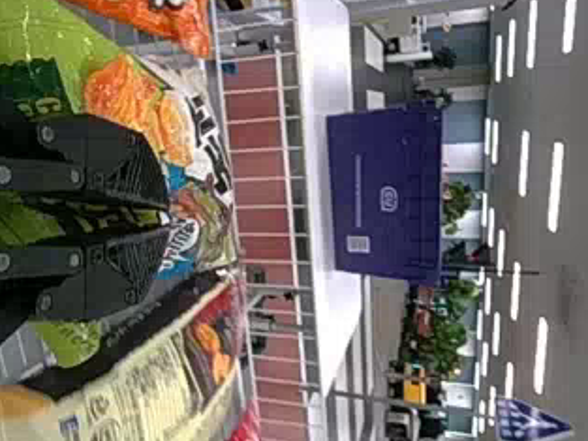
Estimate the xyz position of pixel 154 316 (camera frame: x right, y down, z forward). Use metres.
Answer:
(-0.094, 0.065, 0.278)

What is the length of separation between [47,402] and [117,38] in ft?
0.695

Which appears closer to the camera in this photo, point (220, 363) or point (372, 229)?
point (220, 363)

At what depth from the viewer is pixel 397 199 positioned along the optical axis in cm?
118.3

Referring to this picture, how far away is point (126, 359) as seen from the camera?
0.227 m

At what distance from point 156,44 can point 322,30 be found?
38.42 inches

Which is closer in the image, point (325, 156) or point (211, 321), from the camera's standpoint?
point (211, 321)

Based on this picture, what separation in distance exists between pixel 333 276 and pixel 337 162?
377mm

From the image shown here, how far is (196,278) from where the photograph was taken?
0.341m

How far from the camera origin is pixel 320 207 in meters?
1.189

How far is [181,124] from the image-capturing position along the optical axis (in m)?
0.277

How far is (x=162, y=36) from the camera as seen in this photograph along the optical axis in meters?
0.291

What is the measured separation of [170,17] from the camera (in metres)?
0.283

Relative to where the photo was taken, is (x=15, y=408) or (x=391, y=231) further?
(x=391, y=231)

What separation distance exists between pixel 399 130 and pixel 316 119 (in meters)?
0.233

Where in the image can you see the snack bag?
(21, 45)

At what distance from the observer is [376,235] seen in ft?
4.075

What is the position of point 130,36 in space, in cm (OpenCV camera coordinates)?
(-10.8, -12.2, 26.9)
